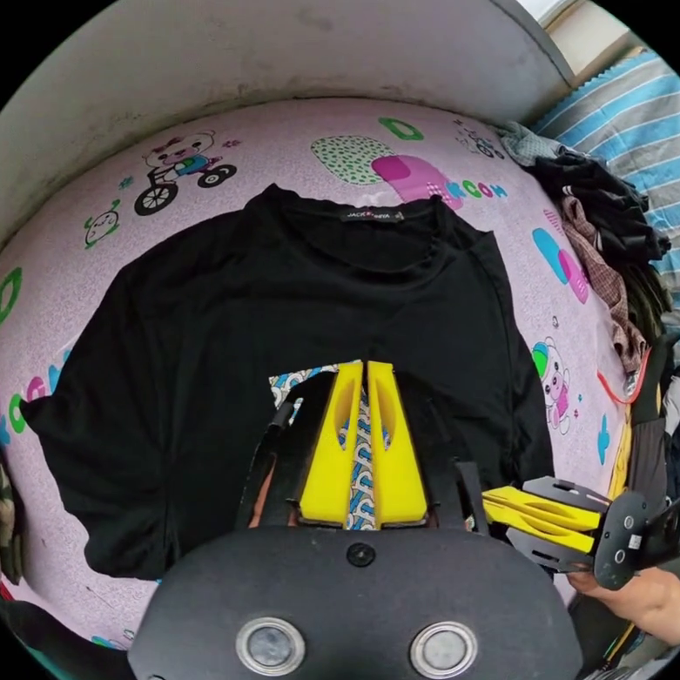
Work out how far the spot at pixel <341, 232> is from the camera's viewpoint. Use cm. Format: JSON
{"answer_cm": 24.4}
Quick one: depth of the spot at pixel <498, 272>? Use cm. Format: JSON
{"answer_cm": 27.6}
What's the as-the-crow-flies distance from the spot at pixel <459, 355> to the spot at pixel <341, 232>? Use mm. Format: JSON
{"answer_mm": 174}
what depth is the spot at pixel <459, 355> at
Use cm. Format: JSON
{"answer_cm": 22.9}
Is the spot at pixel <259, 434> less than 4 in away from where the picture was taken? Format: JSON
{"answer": false}
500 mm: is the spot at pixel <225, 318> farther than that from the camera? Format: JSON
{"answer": false}
